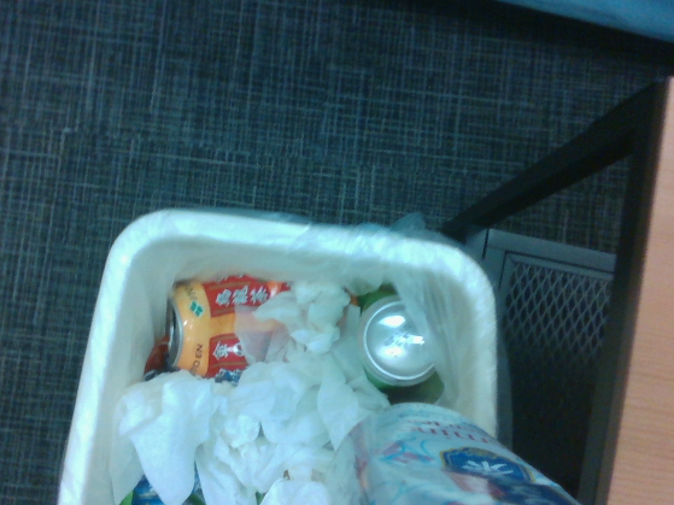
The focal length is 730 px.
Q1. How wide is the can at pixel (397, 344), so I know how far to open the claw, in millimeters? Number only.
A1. 43

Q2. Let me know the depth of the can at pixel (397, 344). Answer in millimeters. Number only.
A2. 433

